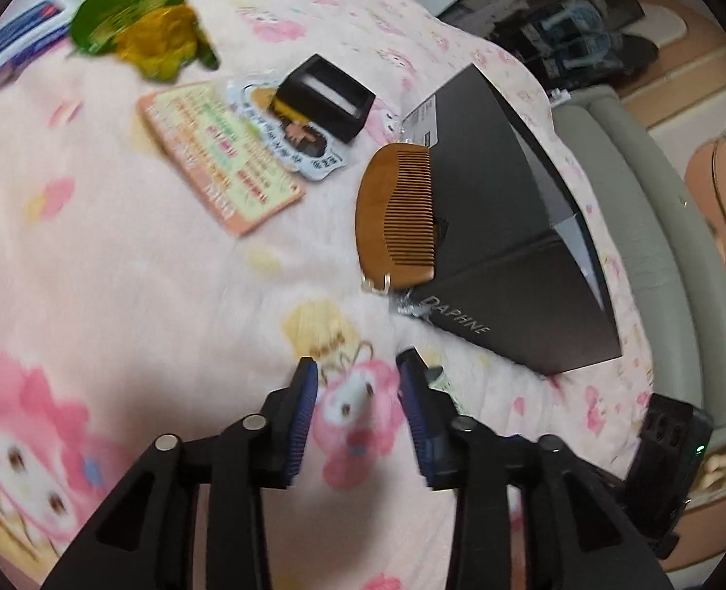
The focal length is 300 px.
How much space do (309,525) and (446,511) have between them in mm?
95

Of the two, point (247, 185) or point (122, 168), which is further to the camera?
point (247, 185)

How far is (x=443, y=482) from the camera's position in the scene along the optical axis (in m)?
0.064

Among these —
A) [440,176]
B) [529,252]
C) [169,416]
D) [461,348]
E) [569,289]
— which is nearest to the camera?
[169,416]

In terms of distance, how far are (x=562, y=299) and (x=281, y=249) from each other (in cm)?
17.3

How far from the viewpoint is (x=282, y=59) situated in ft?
0.606

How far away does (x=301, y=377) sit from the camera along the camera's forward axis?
104mm

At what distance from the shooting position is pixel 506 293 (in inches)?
6.48

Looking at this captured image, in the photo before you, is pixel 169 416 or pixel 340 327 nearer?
pixel 169 416

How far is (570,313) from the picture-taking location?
0.176m

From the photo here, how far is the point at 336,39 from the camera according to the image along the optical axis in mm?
249

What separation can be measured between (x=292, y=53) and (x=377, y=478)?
0.320 m

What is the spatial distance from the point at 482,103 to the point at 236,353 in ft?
0.746

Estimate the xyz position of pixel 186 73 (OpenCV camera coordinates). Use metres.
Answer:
(-0.115, -0.144, 0.130)

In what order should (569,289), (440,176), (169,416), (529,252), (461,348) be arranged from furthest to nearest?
1. (461,348)
2. (440,176)
3. (569,289)
4. (529,252)
5. (169,416)

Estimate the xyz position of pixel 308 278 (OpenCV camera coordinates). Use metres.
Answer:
(-0.028, -0.008, 0.149)

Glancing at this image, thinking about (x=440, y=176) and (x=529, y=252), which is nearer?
(x=529, y=252)

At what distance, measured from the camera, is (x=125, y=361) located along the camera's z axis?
0.082 m

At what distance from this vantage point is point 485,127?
0.543 ft

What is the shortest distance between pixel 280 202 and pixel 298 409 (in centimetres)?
10.4

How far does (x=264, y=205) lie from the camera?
0.139m

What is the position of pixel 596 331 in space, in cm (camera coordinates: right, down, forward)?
(19.8, 3.1, 19.6)

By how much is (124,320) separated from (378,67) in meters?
0.354
